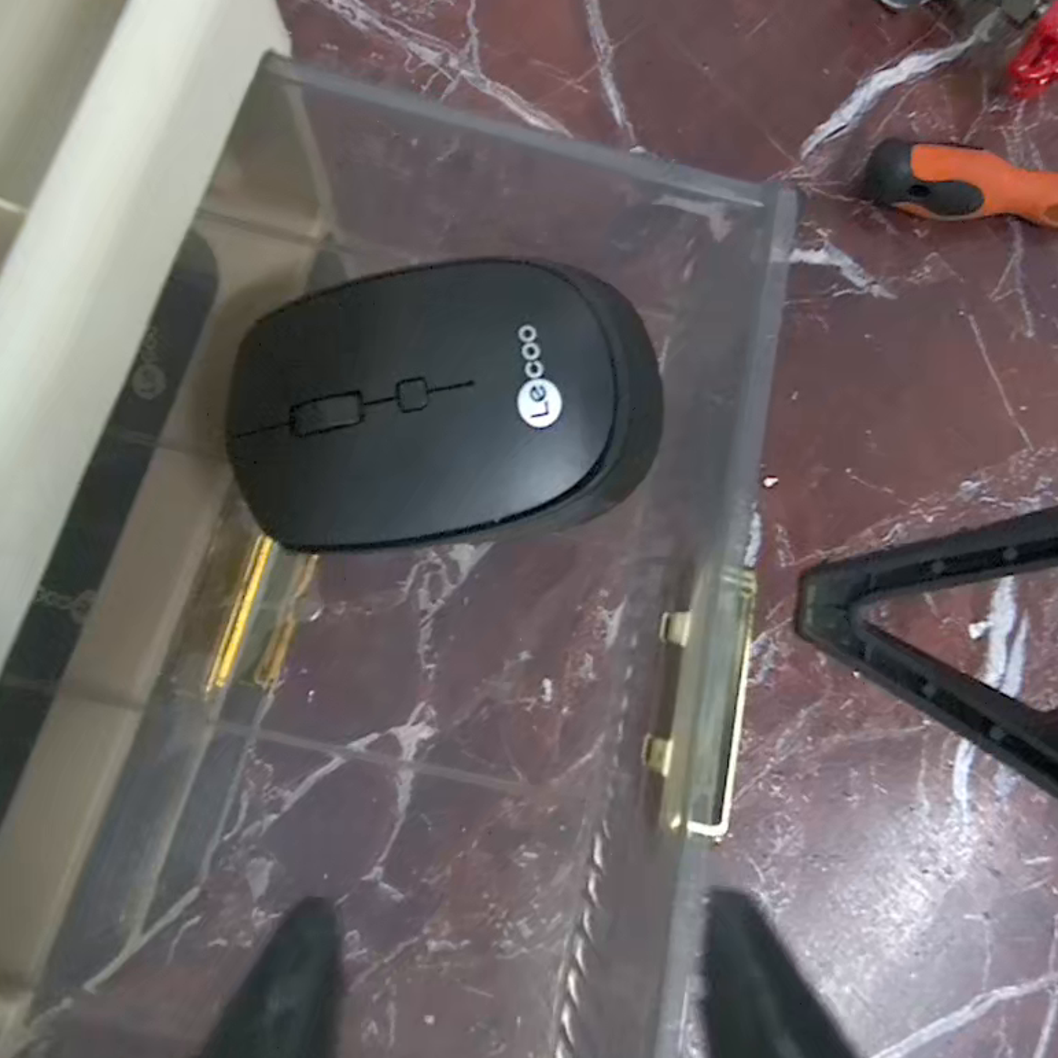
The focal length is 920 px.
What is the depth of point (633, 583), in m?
0.379
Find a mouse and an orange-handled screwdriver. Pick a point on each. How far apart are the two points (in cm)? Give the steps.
Mouse: pixel (442, 398), depth ≈ 19.5 cm
Orange-handled screwdriver: pixel (936, 181), depth ≈ 39.8 cm
Difference in the image plane ≈ 21.6 cm
Depth difference = 39.8 - 19.5 = 20.3 cm
Distance = sqrt(difference in the image plane^2 + depth difference^2) = sqrt(21.6^2 + 20.3^2) = 29.6 cm
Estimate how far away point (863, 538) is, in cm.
38.8
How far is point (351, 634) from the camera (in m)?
0.368
